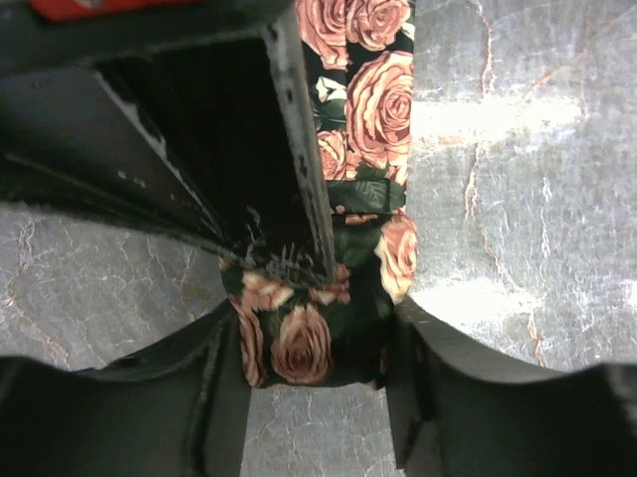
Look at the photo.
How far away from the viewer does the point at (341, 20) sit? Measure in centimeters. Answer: 11.1 centimeters.
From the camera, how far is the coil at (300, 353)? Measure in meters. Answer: 0.111 meters.
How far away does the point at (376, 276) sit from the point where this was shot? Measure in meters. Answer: 0.113 meters.
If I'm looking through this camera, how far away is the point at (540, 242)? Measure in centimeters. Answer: 15.0 centimeters.
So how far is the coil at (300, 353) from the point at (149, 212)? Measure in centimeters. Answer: 5.6 centimeters.
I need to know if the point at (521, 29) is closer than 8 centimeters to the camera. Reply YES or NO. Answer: NO.
